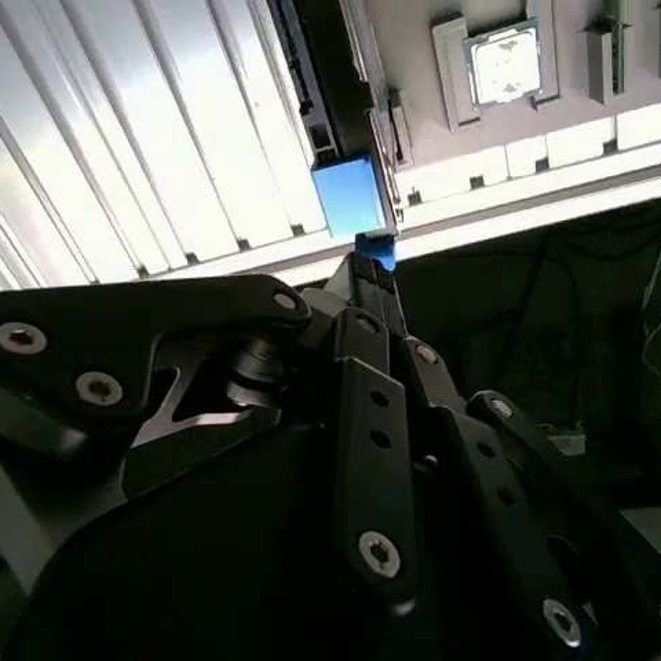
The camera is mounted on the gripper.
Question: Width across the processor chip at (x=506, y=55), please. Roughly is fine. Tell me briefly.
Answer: The processor chip at (x=506, y=55): about 36 mm.

